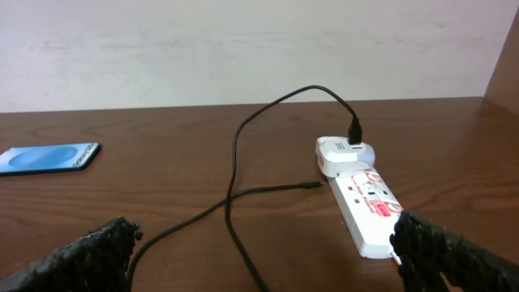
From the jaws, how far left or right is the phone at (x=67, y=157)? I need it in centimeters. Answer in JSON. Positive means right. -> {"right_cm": -31}
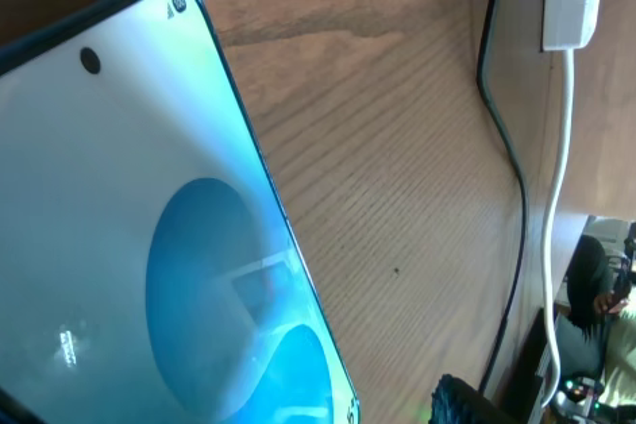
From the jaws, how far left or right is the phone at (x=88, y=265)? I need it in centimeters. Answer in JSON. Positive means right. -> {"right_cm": -3}
